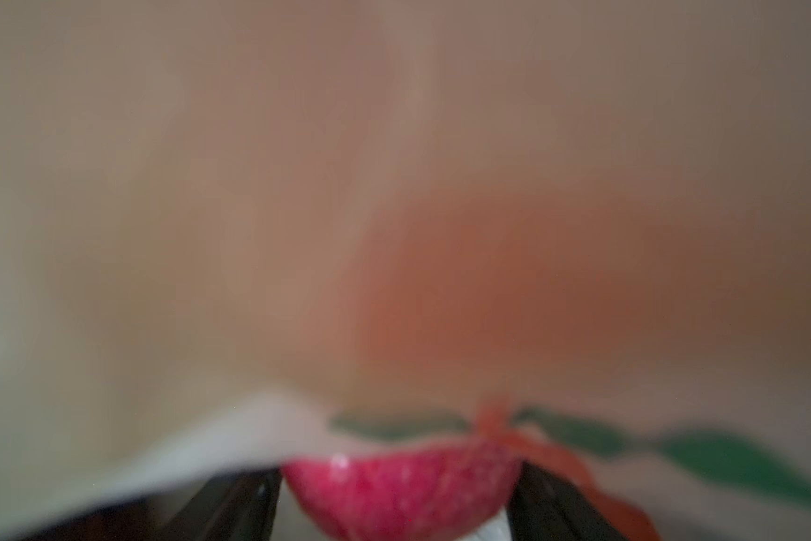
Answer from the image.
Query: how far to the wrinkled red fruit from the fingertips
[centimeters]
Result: 3.2cm
